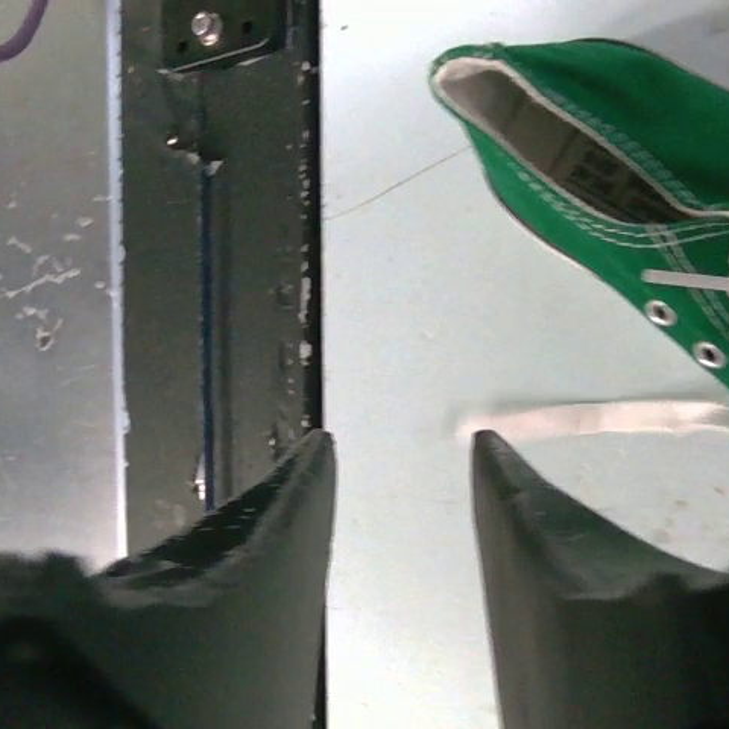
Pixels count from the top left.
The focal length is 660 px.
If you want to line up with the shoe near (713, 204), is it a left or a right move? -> Right.
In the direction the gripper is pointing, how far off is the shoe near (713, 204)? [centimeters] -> 6.1 centimeters.
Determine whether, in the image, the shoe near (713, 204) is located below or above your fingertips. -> Above.
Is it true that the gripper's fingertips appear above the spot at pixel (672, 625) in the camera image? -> Yes.
